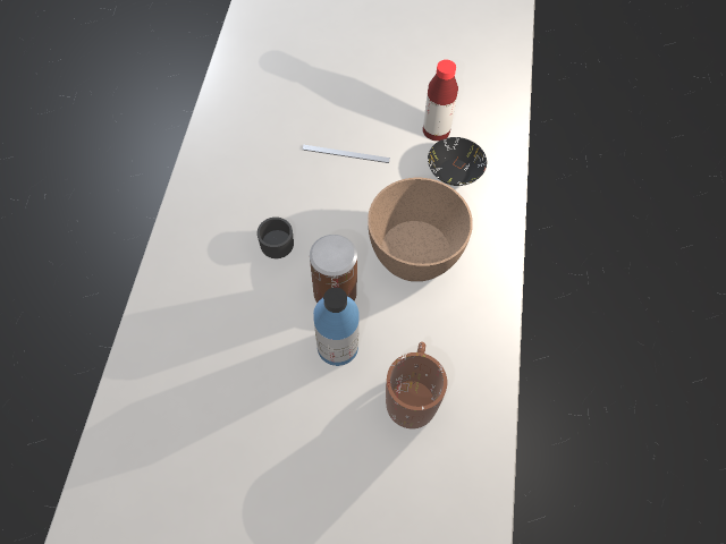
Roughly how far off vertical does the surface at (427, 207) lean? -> 18 degrees
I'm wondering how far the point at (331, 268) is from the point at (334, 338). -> 9.7 cm
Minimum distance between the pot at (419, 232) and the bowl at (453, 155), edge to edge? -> 4.8 cm
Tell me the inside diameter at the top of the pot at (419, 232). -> 14.7 cm
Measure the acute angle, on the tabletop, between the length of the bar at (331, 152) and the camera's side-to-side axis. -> 10 degrees
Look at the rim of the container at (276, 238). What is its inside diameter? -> 4.7 cm
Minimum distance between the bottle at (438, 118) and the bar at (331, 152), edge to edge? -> 8.0 cm
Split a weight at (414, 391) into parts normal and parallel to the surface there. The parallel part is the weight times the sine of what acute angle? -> 0 degrees
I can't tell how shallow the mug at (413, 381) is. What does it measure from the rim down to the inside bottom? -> 9.0 cm
